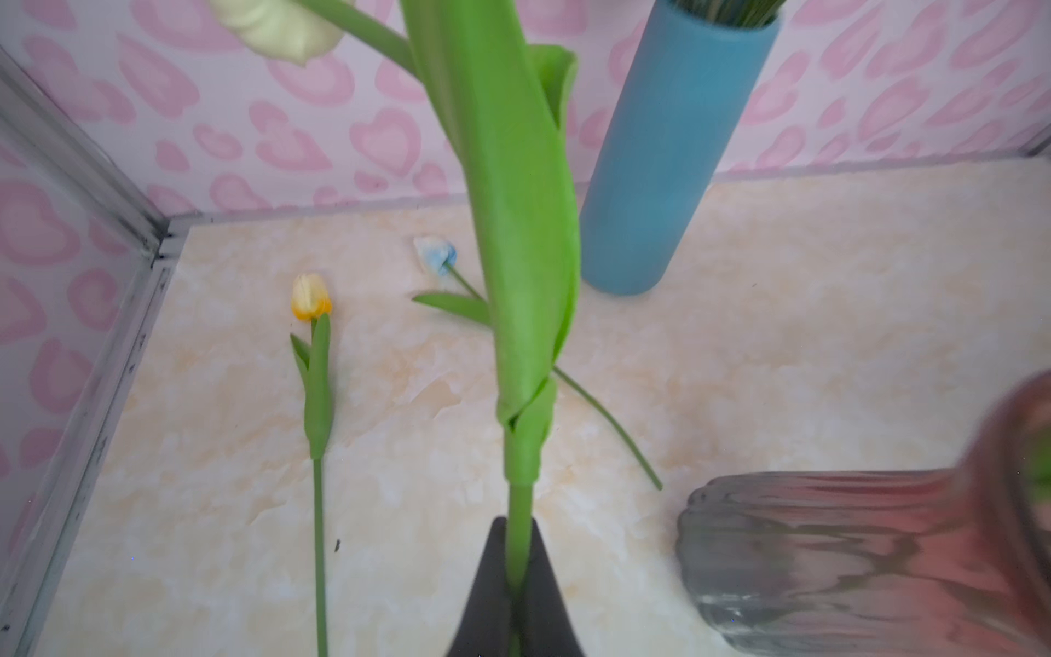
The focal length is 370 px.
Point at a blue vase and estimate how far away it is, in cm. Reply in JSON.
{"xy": [698, 62], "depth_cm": 20.7}
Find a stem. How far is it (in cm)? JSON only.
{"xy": [319, 507], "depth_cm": 27.9}
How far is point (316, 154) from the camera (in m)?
0.399
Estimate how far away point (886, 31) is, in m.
0.379
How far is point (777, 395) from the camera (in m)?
0.332
